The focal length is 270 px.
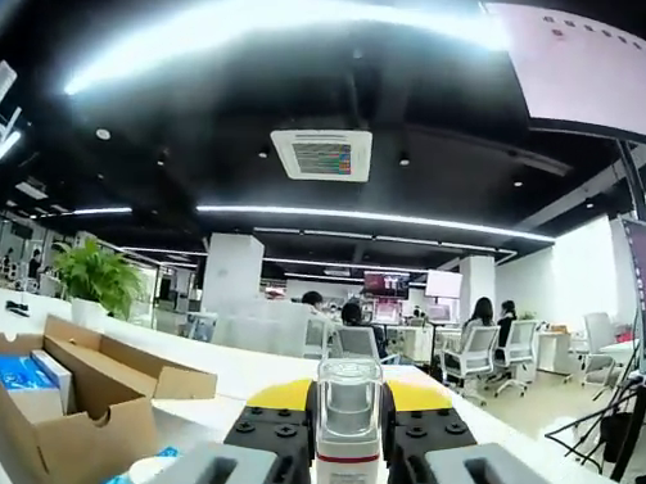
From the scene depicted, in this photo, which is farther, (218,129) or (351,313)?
(351,313)

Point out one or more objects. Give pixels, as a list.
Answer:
- clear-capped bottle (347,462)

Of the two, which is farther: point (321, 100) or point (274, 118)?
point (274, 118)

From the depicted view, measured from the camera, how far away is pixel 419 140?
2423 mm

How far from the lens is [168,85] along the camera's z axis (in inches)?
72.83

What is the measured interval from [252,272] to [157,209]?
7.059 ft

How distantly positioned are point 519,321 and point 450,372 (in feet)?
3.497

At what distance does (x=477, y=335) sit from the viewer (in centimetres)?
235.8

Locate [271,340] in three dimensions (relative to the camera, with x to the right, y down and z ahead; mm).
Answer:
(-238, 444, 1155)

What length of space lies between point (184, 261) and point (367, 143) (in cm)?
429.9

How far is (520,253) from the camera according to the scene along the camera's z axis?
4.548 m

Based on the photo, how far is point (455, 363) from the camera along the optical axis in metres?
2.435

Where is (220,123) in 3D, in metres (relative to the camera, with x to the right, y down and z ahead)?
(-1.032, -1.187, 2.383)

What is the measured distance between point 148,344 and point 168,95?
7.434ft

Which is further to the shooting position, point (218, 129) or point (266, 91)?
point (218, 129)

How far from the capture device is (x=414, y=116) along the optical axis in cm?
213.8

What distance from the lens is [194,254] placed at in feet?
15.728

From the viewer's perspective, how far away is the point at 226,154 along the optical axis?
9.422ft
